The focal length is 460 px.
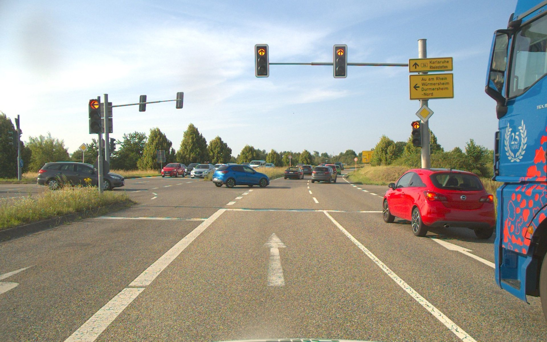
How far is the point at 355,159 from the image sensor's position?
76.4 metres

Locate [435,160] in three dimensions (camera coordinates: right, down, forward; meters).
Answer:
(14.57, -0.66, 42.67)

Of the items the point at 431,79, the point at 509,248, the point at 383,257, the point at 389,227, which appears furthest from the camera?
the point at 431,79

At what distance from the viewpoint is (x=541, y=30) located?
453cm

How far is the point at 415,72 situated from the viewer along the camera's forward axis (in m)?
21.3

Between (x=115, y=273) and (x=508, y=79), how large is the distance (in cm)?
542

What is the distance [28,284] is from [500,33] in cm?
620

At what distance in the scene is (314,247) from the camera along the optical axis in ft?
28.6

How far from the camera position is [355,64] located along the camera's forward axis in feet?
70.9

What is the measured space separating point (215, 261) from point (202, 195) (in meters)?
14.9

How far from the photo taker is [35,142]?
255ft

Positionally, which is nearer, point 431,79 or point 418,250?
point 418,250

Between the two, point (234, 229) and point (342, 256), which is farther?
point (234, 229)

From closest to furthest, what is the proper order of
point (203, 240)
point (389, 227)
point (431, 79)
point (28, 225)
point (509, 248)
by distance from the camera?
point (509, 248) → point (203, 240) → point (28, 225) → point (389, 227) → point (431, 79)

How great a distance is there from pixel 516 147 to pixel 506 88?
603 millimetres

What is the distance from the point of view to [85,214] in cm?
1297

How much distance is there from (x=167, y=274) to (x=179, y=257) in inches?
44.7

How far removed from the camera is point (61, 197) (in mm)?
13568

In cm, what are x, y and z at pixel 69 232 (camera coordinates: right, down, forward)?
(-468, 137, 1036)

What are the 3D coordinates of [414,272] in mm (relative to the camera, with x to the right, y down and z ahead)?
(1971, 1442, 6652)

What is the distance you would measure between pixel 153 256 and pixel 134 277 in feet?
4.51

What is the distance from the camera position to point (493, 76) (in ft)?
15.6
